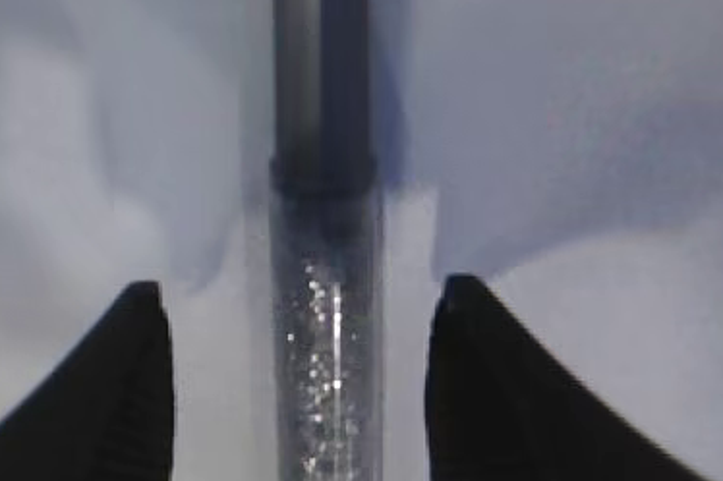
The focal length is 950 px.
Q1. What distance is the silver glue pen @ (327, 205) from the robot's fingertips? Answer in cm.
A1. I estimate 1.4 centimetres.

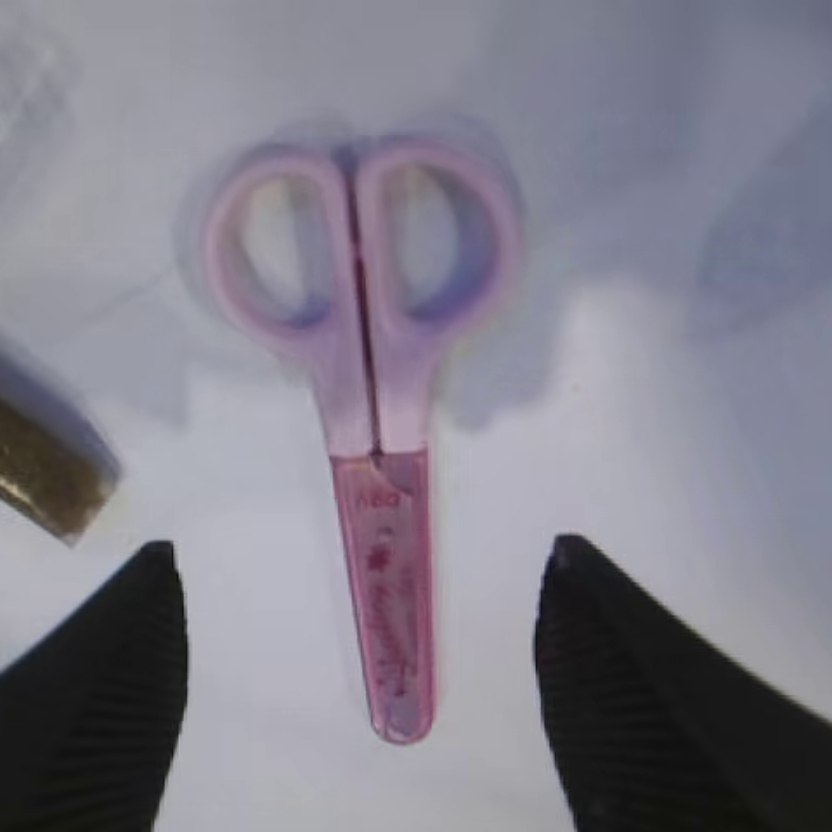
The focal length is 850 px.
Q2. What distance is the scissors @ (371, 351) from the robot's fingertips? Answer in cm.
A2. I estimate 4.3 centimetres.

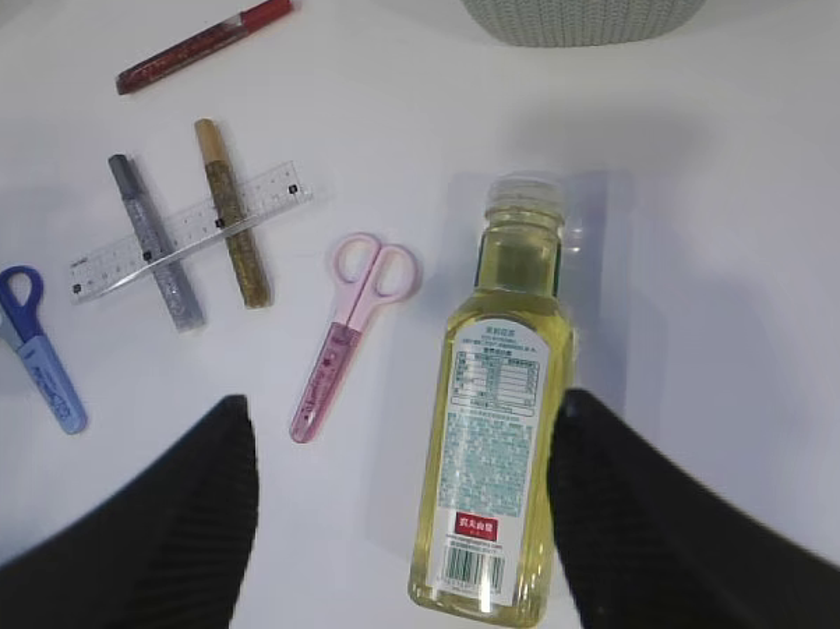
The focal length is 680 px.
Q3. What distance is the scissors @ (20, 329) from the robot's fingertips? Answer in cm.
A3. I estimate 39.9 centimetres.

